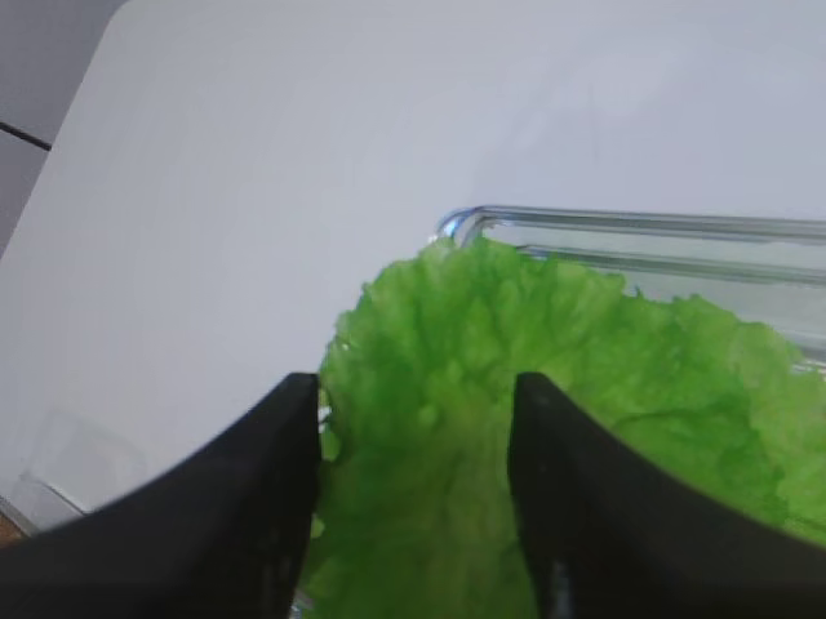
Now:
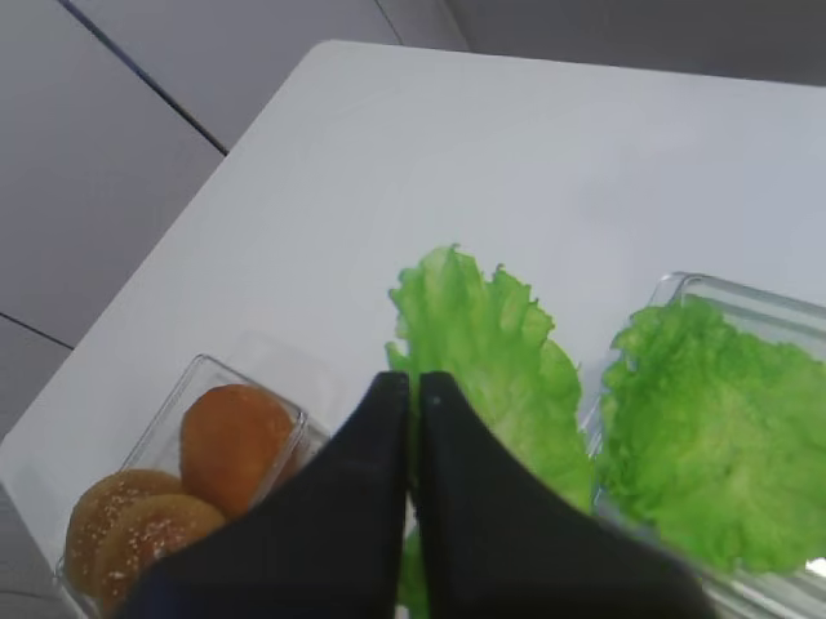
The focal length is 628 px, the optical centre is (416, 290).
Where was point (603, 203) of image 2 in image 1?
[422, 118]
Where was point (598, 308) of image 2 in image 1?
hidden
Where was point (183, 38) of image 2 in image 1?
[7, 58]
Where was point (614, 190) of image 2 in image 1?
[434, 94]
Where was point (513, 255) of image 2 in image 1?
[321, 230]
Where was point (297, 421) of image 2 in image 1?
hidden
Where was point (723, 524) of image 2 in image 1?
out of view
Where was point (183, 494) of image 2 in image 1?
out of view
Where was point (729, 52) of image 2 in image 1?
out of view
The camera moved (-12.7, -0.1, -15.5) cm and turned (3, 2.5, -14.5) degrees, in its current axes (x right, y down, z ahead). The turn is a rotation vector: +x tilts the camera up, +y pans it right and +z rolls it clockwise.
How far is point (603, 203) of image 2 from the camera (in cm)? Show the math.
In image 1: (422, 118)
Lens distortion: small
Without the rotation = (422, 118) rotated by (-3, -2.5, 14.5) degrees = (433, 156)
Shift in x = 433 - 603 = -170 px
Pixels from centre = 433 - 416 = 17 px
Depth = (focal length · move right - pixels from centre · move ahead) / shift = (628 · (-12.7) - 17 · (-15.5)) / (-170) = (-7975.6 - (-263.5)) / (-170) = -7712.1 / (-170) = 45.4 cm
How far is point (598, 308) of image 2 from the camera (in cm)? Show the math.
In image 1: hidden, so can't triangulate
Estimated depth ≈ 41.3 cm
